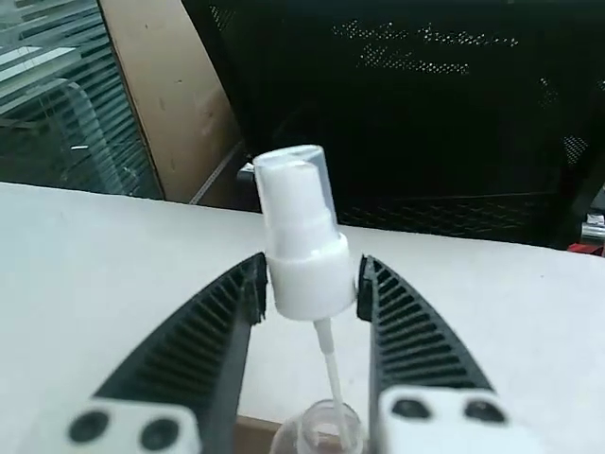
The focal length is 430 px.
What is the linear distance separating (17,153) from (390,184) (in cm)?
73.7

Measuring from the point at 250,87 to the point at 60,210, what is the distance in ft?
0.886

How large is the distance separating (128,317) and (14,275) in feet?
0.479

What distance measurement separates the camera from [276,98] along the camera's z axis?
0.476 meters

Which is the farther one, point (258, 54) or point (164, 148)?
point (164, 148)

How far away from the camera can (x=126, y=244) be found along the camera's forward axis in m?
0.440

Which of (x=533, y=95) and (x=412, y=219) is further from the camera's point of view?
(x=412, y=219)

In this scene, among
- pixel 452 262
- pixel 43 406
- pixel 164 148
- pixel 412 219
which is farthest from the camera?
pixel 164 148

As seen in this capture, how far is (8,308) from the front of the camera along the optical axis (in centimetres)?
37.0

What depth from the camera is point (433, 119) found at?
446 mm

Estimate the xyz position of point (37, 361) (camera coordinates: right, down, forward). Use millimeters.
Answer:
(-206, 100, 319)

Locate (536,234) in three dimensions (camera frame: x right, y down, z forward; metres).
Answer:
(0.285, 0.008, 0.545)

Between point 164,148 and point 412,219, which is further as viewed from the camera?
point 164,148

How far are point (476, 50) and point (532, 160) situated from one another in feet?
0.492

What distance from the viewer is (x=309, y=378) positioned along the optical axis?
0.960ft

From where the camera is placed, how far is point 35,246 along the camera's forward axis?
44.8 cm

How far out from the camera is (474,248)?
395mm

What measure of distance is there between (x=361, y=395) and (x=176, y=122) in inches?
39.06

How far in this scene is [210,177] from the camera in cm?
128.9

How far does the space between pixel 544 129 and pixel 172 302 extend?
0.394 meters

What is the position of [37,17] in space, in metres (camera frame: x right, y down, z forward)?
(-0.523, -0.399, 0.804)

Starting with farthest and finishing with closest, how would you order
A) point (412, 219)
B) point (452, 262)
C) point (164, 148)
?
point (164, 148) → point (412, 219) → point (452, 262)

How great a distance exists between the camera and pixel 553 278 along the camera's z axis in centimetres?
35.5
